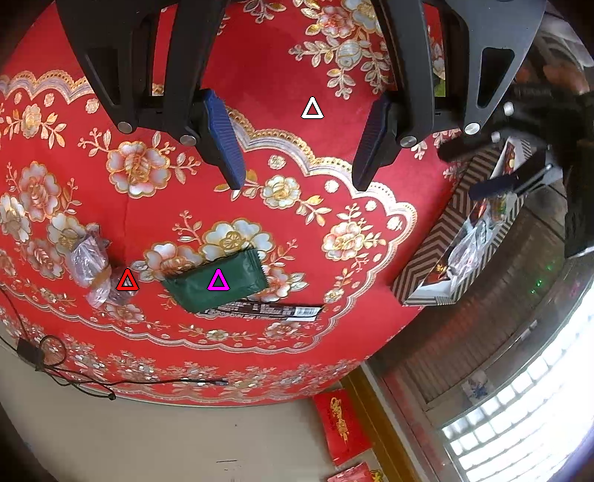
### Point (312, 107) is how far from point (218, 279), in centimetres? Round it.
Approx. 16 cm.

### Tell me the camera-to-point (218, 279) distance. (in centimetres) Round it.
Approx. 19 cm.

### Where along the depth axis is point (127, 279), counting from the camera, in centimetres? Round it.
Approx. 14 cm.

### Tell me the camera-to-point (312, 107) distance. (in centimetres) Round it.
Approx. 14 cm.

